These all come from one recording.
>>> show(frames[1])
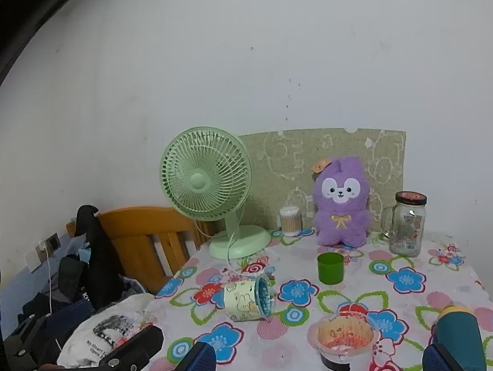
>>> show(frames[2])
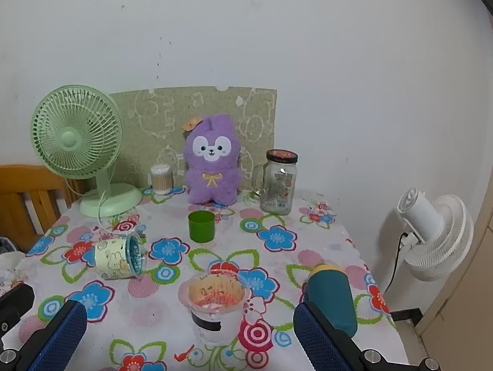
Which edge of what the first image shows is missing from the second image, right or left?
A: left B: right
A
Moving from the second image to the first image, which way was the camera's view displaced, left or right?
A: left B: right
A
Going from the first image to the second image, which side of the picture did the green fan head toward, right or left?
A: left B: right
A
